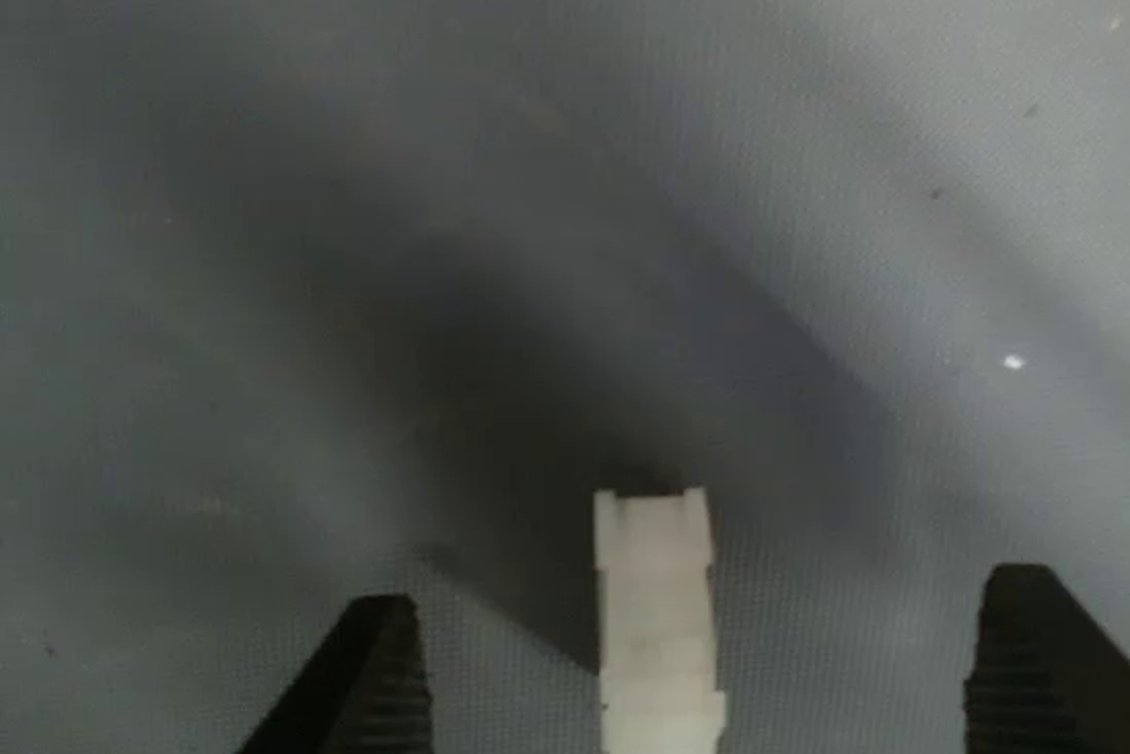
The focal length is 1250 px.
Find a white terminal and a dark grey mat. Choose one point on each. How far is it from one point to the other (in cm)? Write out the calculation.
White terminal: pixel (663, 654), depth ≈ 11.2 cm
Dark grey mat: pixel (616, 147), depth ≈ 11.4 cm
Gap in the image plane ≈ 4.6 cm
Depth gap = 11.4 - 11.2 = 0.2 cm
Distance = √(gap in the image plane² + depth gap²) = √(4.6² + 0.2²) = 4.6 cm
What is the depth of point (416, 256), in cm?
11.8
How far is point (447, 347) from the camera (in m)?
0.12
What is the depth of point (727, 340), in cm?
12.1
